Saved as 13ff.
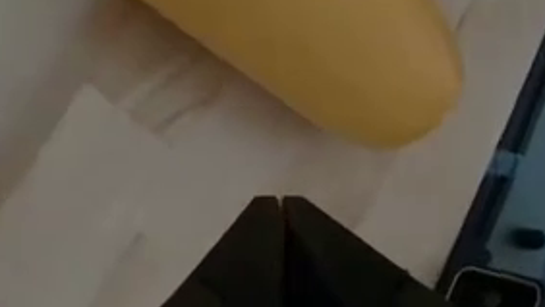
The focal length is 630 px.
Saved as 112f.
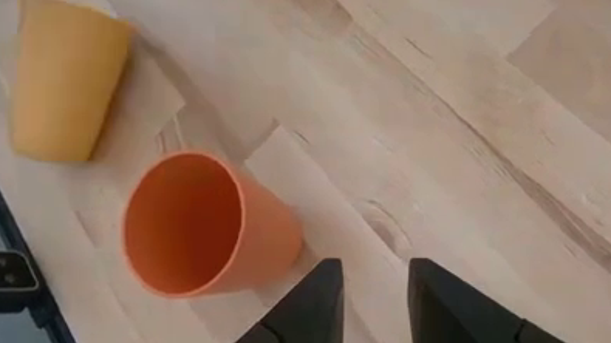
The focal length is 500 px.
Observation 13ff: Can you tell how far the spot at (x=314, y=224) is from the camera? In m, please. Approx. 0.093 m
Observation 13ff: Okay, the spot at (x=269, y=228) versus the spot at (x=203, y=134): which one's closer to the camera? The spot at (x=269, y=228)
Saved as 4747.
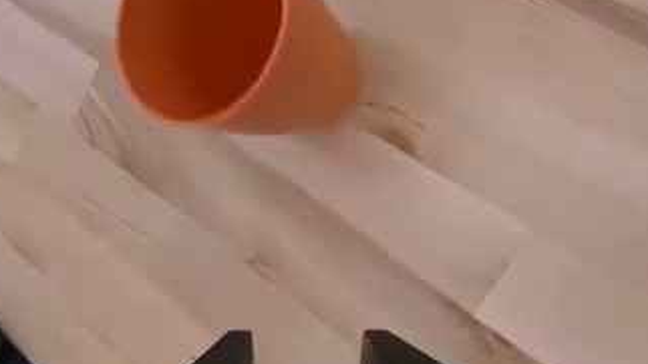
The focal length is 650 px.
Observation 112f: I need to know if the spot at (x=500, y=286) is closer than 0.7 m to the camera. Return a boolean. True
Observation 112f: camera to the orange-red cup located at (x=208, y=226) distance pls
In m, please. Approx. 0.332 m
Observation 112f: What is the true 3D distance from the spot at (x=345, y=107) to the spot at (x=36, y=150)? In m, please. Approx. 0.251 m
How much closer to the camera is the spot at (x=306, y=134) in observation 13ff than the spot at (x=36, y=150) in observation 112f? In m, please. 0.135 m
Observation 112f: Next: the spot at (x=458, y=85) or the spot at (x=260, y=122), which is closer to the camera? The spot at (x=458, y=85)
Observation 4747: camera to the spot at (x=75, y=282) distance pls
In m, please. Approx. 0.397 m
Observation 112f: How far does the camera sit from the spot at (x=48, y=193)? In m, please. Approx. 0.459 m
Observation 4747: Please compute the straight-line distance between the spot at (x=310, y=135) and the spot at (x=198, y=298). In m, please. Approx. 0.111 m
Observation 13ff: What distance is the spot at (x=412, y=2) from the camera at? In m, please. Approx. 0.217 m
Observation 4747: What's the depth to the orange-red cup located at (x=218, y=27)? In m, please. Approx. 0.307 m
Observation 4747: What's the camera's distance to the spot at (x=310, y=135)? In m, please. Approx. 0.338 m
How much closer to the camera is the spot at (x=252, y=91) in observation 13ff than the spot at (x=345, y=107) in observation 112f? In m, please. 0.101 m
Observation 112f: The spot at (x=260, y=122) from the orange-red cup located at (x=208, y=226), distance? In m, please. Approx. 0.096 m
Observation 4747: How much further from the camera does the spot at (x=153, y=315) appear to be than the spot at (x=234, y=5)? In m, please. Approx. 0.069 m
